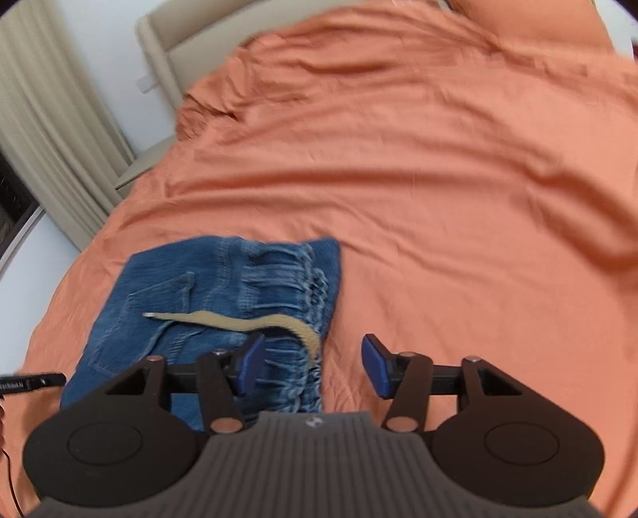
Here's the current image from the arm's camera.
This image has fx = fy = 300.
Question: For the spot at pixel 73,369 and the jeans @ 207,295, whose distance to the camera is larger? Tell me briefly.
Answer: The spot at pixel 73,369 is the more distant one.

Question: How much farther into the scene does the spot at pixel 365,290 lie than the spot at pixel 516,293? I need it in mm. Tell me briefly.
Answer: 52 mm farther.

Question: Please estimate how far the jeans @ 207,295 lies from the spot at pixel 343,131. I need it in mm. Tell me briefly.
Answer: Looks like 329 mm.

